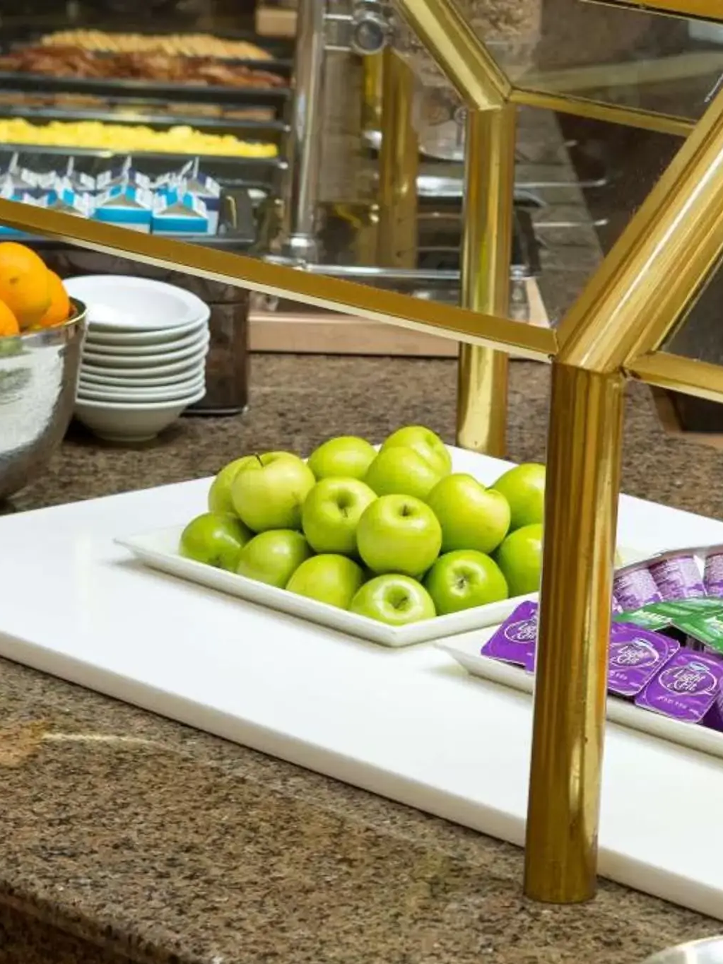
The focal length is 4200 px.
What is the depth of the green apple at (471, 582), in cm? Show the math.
Edges: (426, 589), (501, 571)
True size ≈ 6.5 cm
Size in the image = sqrt((501 - 426)^2 + (589 - 571)^2) = 77 px
Depth = focal length * true size / size in the image = 4200 * 6.5 / 77 = 354.5 cm
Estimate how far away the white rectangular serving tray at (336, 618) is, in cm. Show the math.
Edges: (119, 542), (503, 621)
True size ≈ 32.5 cm
Size in the image = sqrt((503 - 119)^2 + (621 - 542)^2) = 392 px
Depth = focal length * true size / size in the image = 4200 * 32.5 / 392 = 348.2 cm
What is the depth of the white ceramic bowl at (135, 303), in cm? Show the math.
Edges: (73, 299), (201, 299)
True size ≈ 12.6 cm
Size in the image = 201 - 73 = 128 px
Depth = focal length * true size / size in the image = 4200 * 12.6 / 128 = 413.4 cm
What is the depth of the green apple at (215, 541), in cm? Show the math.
Edges: (181, 533), (238, 561)
True size ≈ 5.4 cm
Size in the image = sqrt((238 - 181)^2 + (561 - 533)^2) = 64 px
Depth = focal length * true size / size in the image = 4200 * 5.4 / 64 = 354.4 cm
